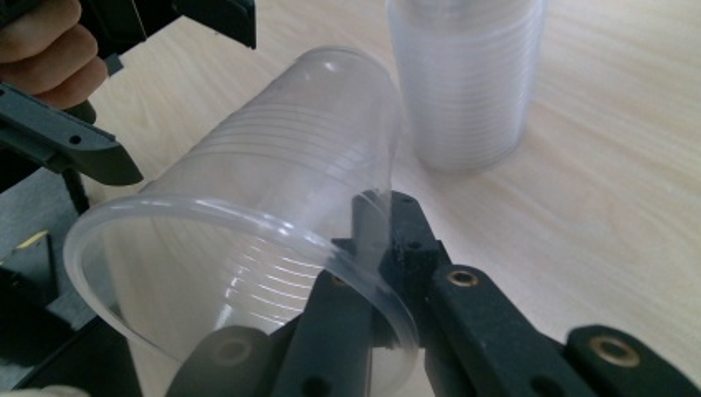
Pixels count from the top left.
**Question:** Pick the farther one: the point at <501, 194> or the point at <443, 275>.
**Answer:** point at <501, 194>

**Question:** The point at <632, 57> and the point at <561, 205>: which of them is farther from the lens?
**Answer:** point at <632, 57>

**Question:** Which is farther out, the point at <551, 149> or the point at <230, 43>?
**Answer:** point at <230, 43>

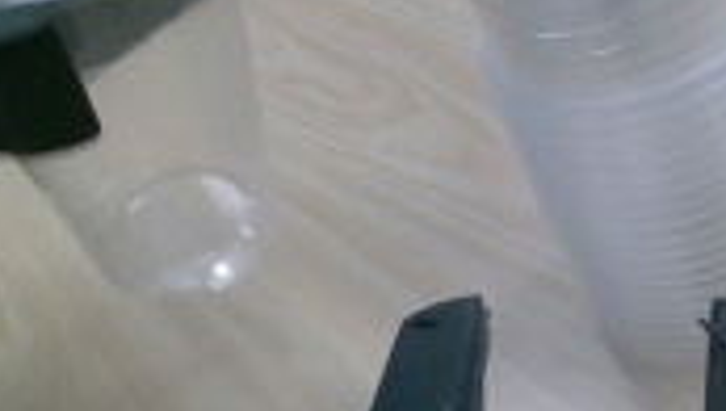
**Question:** Pick the farther one: the point at <618, 316> or the point at <287, 182>.
**Answer:** point at <287, 182>

**Question:** The point at <656, 249> and the point at <86, 362>: which of them is farther from the lens?
**Answer:** point at <86, 362>

**Question:** Which is farther out, the point at <514, 304> or the point at <589, 39>?
**Answer:** point at <514, 304>

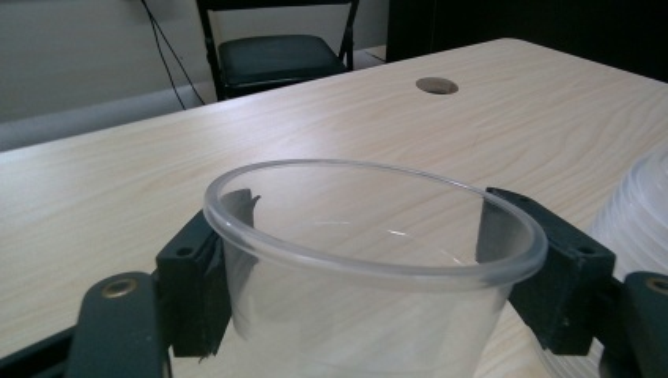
**Question:** Pick the farther one: the point at <624, 229> or the point at <22, 345>.
**Answer:** point at <22, 345>

**Question:** The point at <55, 66> and the point at <648, 37>: which of them is farther from the lens?
**Answer:** point at <55, 66>

**Question:** Which is farther out, the point at <219, 90> or the point at <492, 339>?
**Answer:** point at <219, 90>

